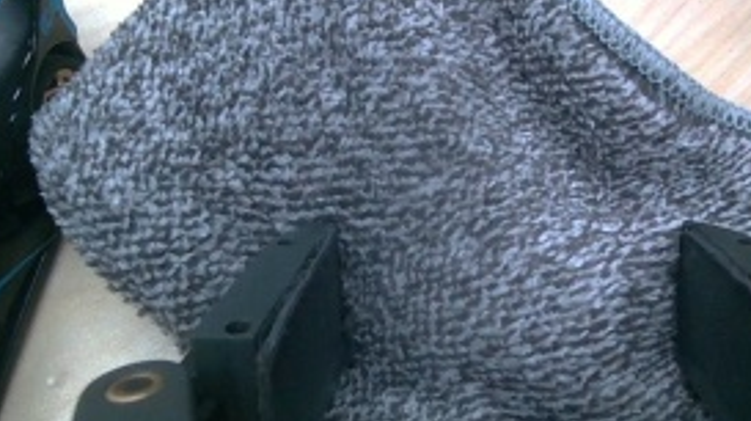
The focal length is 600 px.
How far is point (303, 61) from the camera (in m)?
0.090
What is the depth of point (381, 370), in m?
0.085
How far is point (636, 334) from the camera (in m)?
0.085
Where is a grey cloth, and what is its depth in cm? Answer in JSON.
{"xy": [364, 72], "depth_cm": 9.2}
